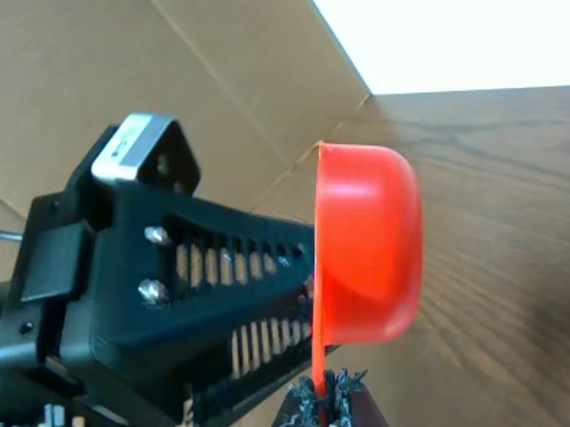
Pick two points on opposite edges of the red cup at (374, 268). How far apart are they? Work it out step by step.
Actual span: about 2.4 cm
Edge pixels: (316, 267), (420, 270)
Span in pixels = sqrt((420 - 316)^2 + (270 - 267)^2) = 104 px
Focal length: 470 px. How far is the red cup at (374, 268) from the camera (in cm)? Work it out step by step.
Depth = focal length * actual span / span in pixels = 470 * 2.4 / 104 = 10.8 cm
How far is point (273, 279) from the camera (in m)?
0.149
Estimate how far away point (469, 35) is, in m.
0.613
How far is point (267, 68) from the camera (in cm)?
83.4
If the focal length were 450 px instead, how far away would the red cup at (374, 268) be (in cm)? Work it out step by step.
Depth = focal length * actual span / span in pixels = 450 * 2.4 / 104 = 10.4 cm
